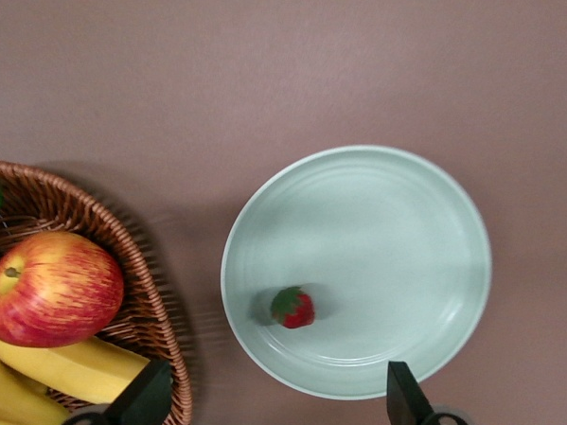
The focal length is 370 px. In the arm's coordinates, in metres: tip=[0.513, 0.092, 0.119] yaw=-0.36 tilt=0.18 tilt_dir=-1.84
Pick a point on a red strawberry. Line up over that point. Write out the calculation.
Red strawberry: at (292, 310)
Going straight down, the gripper lands at: (286, 267)
Error right in the image ~ 0.004 m
Error up in the image ~ -0.024 m
Image right, in the arm's axes = (cos(yaw), sin(yaw)) = (cos(-0.36), sin(-0.36)) = (0.936, -0.352)
Image up, in the arm's axes = (-sin(yaw), cos(yaw)) = (0.352, 0.936)
Move = error right * image right + error up * image up = 0.004 * (0.936, -0.352) + (-0.024) * (0.352, 0.936) = (-0.005, -0.024) m
Target = tip + move = (0.513, 0.092) + (-0.005, -0.024) = (0.508, 0.068) m
Distance to move = sqrt((-0.005)**2 + (-0.024)**2) = 0.025 m
Lined up already (within 0.02 m)? 0.025 >= 0.02, so no
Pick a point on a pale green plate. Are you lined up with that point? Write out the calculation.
Pale green plate: at (363, 225)
Going straight down, the gripper lands at: (286, 267)
Error right in the image ~ 0.060 m
Error up in the image ~ 0.031 m
Image right, in the arm's axes = (cos(yaw), sin(yaw)) = (cos(-0.36), sin(-0.36)) = (0.936, -0.352)
Image up, in the arm's axes = (-sin(yaw), cos(yaw)) = (0.352, 0.936)
Move = error right * image right + error up * image up = 0.060 * (0.936, -0.352) + 0.031 * (0.352, 0.936) = (0.067, 0.008) m
Target = tip + move = (0.513, 0.092) + (0.067, 0.008) = (0.580, 0.100) m
Distance to move = sqrt(0.067**2 + 0.008**2) = 0.067 m
Lined up (within 0.02 m)? 0.067 >= 0.02, so no
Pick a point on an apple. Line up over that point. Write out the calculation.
Apple: at (59, 282)
Going straight down, the gripper lands at: (286, 267)
Error right in the image ~ -0.131 m
Error up in the image ~ 0.020 m (as if seen from straight overhead; perspective puts the point's pixel below the landing spot)
Image right, in the arm's axes = (cos(yaw), sin(yaw)) = (cos(-0.36), sin(-0.36)) = (0.936, -0.352)
Image up, in the arm's axes = (-sin(yaw), cos(yaw)) = (0.352, 0.936)
Move = error right * image right + error up * image up = -0.131 * (0.936, -0.352) + 0.020 * (0.352, 0.936) = (-0.116, 0.065) m
Target = tip + move = (0.513, 0.092) + (-0.116, 0.065) = (0.397, 0.157) m
Distance to move = sqrt((-0.116)**2 + 0.065**2) = 0.133 m
Lined up already (within 0.02 m)? 0.133 >= 0.02, so no
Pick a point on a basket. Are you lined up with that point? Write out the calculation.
Basket: at (42, 202)
Going straight down, the gripper lands at: (286, 267)
Error right in the image ~ -0.169 m
Error up in the image ~ 0.058 m
Image right, in the arm's axes = (cos(yaw), sin(yaw)) = (cos(-0.36), sin(-0.36)) = (0.936, -0.352)
Image up, in the arm's axes = (-sin(yaw), cos(yaw)) = (0.352, 0.936)
Move = error right * image right + error up * image up = -0.169 * (0.936, -0.352) + 0.058 * (0.352, 0.936) = (-0.138, 0.114) m
Target = tip + move = (0.513, 0.092) + (-0.138, 0.114) = (0.375, 0.206) m
Distance to move = sqrt((-0.138)**2 + 0.114**2) = 0.179 m
Lined up (within 0.02 m)? 0.179 >= 0.02, so no
